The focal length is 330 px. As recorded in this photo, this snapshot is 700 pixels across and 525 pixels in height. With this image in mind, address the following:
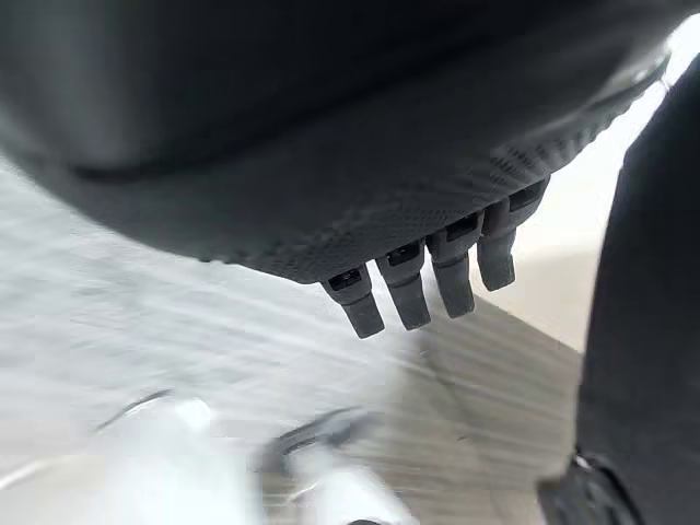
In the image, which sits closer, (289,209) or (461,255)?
(289,209)

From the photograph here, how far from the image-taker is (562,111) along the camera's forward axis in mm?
58

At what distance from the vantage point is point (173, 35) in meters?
0.04

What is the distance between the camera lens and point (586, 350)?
0.264 feet

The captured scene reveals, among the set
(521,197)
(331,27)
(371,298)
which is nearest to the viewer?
(331,27)

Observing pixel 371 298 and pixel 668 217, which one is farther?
pixel 371 298

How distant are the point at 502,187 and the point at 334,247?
0.04 m

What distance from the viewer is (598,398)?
75 millimetres

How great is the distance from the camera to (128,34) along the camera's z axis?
0.128 feet

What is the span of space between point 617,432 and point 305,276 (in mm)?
83

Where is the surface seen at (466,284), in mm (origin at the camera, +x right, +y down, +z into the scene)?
(48, 5, 158)

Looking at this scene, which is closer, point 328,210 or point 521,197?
point 328,210

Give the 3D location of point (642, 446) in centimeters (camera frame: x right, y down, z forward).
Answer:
(5.5, 3.4, 6.5)

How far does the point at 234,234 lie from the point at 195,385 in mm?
605

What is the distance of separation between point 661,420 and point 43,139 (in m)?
0.12

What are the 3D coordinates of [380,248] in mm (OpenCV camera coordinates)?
(4, -7, 88)

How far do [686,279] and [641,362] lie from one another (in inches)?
0.70

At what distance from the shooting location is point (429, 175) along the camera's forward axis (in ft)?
0.21

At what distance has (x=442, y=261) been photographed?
140 mm

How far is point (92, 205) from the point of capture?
0.06m

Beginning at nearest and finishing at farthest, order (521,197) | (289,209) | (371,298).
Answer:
(289,209) < (521,197) < (371,298)

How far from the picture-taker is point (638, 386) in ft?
0.21

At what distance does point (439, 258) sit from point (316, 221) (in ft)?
0.26
